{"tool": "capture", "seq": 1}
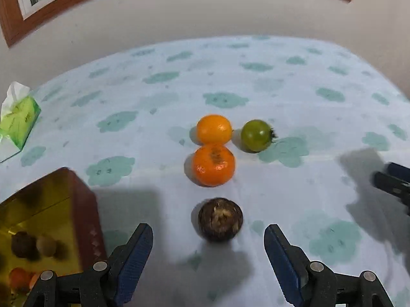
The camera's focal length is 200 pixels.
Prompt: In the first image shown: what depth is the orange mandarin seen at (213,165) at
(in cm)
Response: Roughly 17.5 centimetres

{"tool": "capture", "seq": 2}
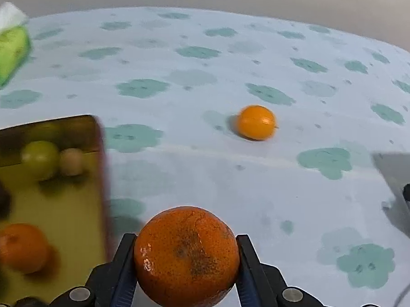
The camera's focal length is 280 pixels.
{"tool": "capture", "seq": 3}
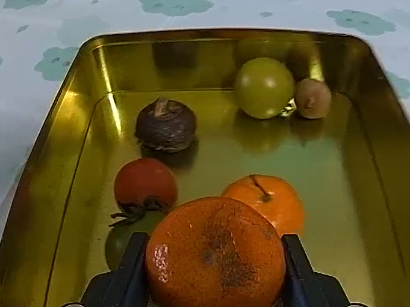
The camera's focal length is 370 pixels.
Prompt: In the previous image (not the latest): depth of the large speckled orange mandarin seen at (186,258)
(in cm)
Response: Roughly 9.2 centimetres

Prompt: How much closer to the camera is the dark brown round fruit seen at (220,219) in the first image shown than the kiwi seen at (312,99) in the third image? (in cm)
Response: 6.2 centimetres

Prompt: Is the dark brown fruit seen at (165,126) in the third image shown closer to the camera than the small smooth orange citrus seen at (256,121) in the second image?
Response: Yes

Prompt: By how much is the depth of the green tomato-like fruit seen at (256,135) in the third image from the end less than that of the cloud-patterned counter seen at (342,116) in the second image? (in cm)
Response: 12.9 centimetres

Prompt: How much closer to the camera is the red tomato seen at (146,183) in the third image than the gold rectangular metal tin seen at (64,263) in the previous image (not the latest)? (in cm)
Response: 2.6 centimetres

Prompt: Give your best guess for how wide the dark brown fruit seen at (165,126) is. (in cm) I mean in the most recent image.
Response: Roughly 3.5 centimetres

